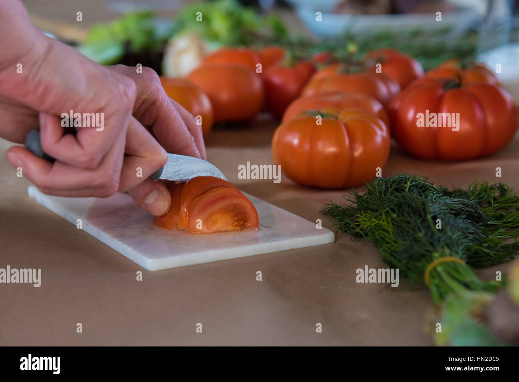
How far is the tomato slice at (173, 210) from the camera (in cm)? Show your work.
Edges: (175, 183), (171, 230)
Real span ≈ 10.0 cm
Apparent span = √((175 − 171)² + (230 − 183)²) = 47 px
Focal length ≈ 590 px
Distance = focal length × real span / apparent span = 590 × 10.0 / 47 = 125.5 cm
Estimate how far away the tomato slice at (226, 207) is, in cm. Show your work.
Edges: (184, 225), (258, 219)
Real span ≈ 15.6 cm
Apparent span = √((258 − 184)² + (225 − 219)²) = 74 px
Distance = focal length × real span / apparent span = 590 × 15.6 / 74 = 124.4 cm
